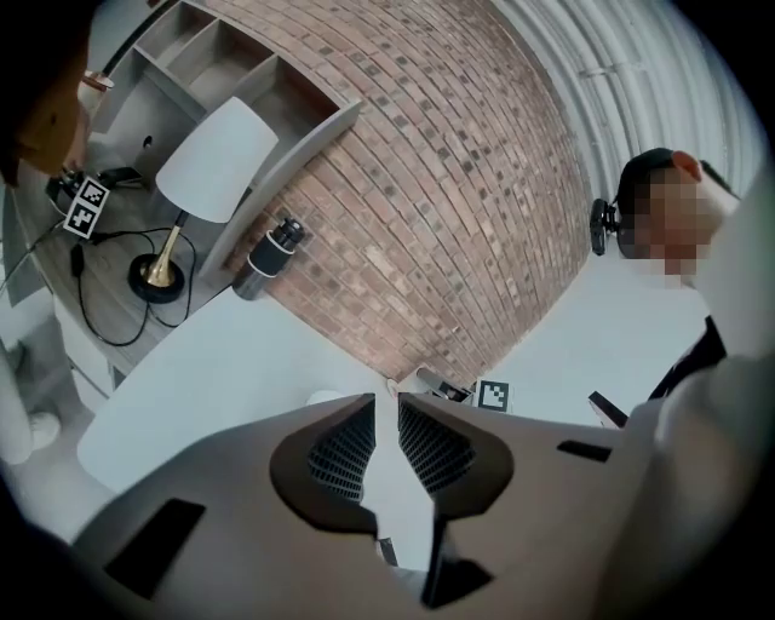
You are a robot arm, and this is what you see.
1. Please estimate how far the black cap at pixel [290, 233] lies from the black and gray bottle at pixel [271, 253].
0.068 metres
